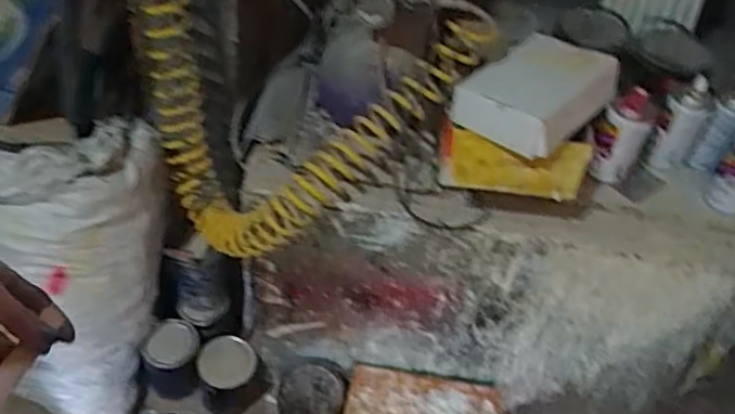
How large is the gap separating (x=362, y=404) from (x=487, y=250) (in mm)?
414

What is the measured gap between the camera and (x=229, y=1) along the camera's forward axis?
942 mm

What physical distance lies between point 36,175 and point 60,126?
11.2cm

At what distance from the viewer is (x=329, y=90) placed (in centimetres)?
103.6

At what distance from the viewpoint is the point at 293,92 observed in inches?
44.07

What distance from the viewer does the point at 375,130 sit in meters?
0.962

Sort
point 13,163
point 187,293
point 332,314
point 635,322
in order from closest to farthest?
point 13,163, point 635,322, point 332,314, point 187,293

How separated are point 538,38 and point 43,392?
1.059 meters

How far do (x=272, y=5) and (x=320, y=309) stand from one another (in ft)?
1.761

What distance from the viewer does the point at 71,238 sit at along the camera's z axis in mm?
1012

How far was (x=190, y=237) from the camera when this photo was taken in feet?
3.791

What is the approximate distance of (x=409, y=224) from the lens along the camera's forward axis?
3.121 ft

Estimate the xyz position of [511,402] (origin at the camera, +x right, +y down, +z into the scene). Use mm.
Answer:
(286, 391, 1276)

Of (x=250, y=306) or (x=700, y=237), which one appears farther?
(x=250, y=306)

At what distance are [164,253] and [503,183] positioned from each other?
25.47 inches

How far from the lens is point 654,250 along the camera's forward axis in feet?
3.110

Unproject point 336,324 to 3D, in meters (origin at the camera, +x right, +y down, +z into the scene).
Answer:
(-0.057, 0.217, 1.163)

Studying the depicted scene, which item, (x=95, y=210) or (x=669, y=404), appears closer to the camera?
(x=95, y=210)

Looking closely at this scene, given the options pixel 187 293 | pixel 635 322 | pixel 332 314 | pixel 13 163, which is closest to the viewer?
pixel 13 163

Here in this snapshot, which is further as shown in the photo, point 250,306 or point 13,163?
point 250,306

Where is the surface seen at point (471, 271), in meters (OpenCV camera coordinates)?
(0.165, 0.103, 1.016)

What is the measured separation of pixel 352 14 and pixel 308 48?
0.192 m

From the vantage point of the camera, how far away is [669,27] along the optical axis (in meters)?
1.251
